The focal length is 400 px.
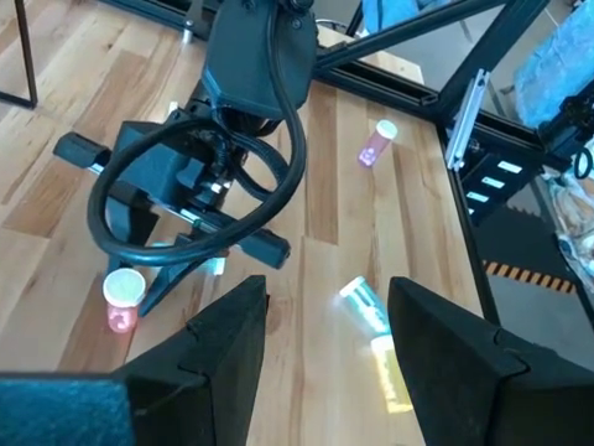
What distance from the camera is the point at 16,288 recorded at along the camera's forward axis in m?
0.30

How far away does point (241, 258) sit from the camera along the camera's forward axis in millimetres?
390

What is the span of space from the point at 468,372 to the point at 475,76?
0.64m

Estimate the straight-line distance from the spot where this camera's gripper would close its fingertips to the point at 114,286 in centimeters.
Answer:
21.0

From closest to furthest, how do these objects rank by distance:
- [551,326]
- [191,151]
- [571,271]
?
[191,151] < [551,326] < [571,271]

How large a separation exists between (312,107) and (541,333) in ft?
5.80

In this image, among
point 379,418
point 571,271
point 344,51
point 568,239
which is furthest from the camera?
point 568,239

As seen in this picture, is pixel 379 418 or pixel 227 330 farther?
pixel 379 418

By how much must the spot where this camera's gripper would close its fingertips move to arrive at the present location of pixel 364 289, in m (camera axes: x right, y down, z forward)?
(0.056, 0.045, 0.285)

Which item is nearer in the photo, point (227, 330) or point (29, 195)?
point (227, 330)

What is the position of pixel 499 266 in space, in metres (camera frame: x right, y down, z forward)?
(0.991, 0.215, 1.950)

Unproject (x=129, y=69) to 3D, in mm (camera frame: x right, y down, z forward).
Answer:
(-205, -187, 491)

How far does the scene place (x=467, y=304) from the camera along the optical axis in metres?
0.46

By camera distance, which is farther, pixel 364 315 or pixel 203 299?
pixel 364 315

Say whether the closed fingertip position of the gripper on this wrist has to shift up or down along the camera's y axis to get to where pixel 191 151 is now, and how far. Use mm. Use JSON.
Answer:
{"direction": "up", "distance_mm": 65}

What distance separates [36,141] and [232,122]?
0.25 meters

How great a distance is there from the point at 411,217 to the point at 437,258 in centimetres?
6.3

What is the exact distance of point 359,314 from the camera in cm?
40.1

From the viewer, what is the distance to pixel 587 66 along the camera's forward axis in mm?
2554

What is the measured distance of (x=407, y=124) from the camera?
2.131 feet

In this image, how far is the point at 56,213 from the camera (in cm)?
34.9

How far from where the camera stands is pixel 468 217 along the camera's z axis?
562mm

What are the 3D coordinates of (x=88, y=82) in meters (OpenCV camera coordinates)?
(-0.237, -0.159, 0.454)

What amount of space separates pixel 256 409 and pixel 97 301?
15.3cm

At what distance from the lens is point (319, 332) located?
373 mm

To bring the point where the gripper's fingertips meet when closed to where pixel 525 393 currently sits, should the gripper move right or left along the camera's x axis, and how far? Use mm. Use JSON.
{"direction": "right", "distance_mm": 21}

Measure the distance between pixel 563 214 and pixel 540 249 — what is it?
489 mm
